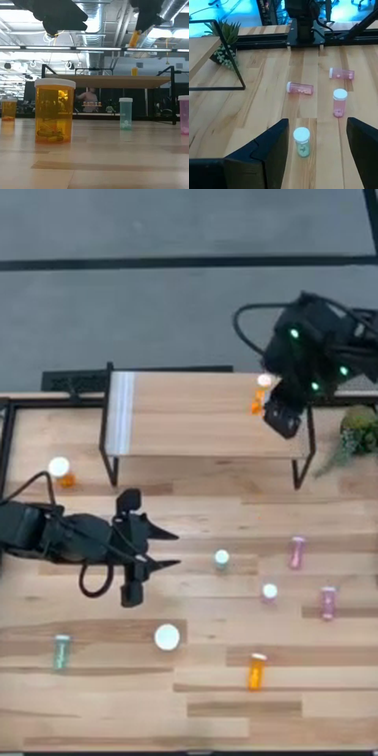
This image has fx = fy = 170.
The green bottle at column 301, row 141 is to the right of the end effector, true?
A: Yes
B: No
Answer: B
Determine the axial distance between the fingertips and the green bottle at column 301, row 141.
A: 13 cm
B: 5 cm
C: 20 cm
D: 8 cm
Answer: A
